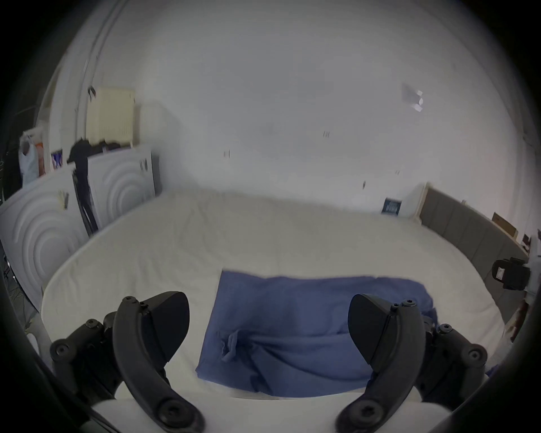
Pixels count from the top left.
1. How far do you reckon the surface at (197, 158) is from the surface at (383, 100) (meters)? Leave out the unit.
1.41
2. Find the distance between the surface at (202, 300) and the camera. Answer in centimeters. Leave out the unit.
33
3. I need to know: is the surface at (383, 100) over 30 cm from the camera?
Yes.
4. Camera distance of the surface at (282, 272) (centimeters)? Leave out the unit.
45
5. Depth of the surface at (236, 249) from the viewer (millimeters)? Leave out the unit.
522
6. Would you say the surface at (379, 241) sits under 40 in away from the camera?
Yes.
